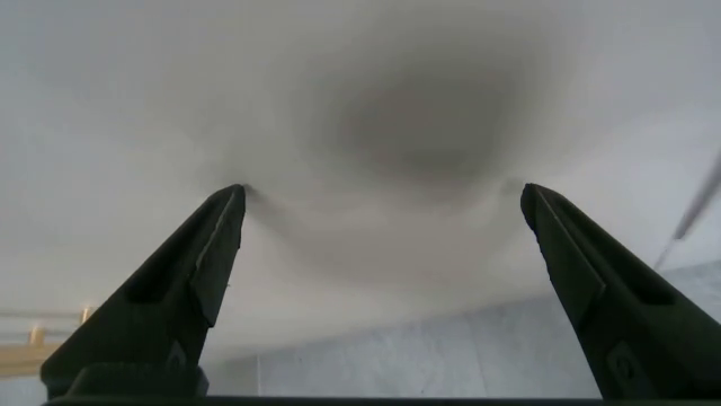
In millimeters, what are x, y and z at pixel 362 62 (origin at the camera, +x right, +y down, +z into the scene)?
(1, -39, 102)

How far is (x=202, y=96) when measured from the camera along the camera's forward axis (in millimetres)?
107

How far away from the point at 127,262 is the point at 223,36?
141 millimetres

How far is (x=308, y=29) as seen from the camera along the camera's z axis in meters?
0.092

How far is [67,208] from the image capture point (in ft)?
0.477

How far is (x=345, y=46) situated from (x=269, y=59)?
0.81 inches

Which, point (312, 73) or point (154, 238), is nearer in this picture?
point (312, 73)

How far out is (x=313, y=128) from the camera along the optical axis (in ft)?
0.402

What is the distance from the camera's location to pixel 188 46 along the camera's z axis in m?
0.093

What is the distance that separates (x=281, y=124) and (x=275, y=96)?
0.012 m

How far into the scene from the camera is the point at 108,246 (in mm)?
170

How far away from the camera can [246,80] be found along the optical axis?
0.342 feet

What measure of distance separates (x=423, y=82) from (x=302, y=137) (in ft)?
0.143

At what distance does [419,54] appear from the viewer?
10.2 centimetres

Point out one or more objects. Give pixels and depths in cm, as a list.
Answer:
- white cabinet door (372, 102): 11.5 cm

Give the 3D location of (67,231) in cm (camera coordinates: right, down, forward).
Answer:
(-12.5, 1.3, 15.7)
